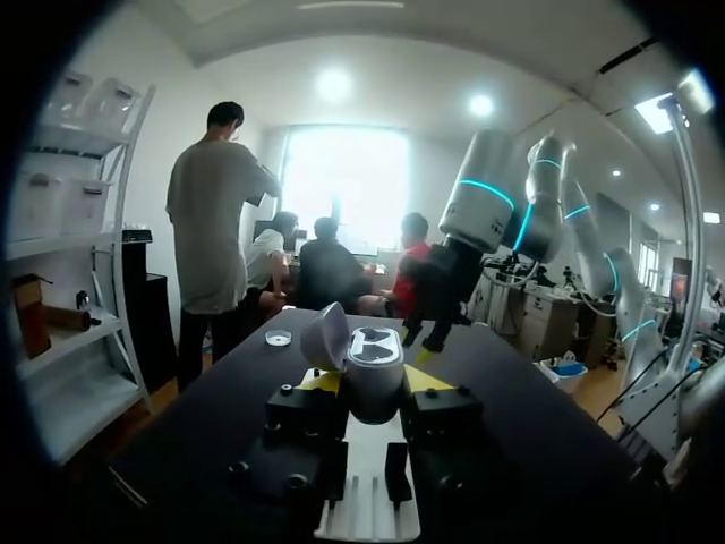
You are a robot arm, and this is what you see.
From the look of it, the spot at (228, 232) is 854 mm from the camera.
The range from the camera to the spot at (293, 159) is 2815 mm.
From the viewpoint of this photo, the spot at (425, 329) is 688 mm away.
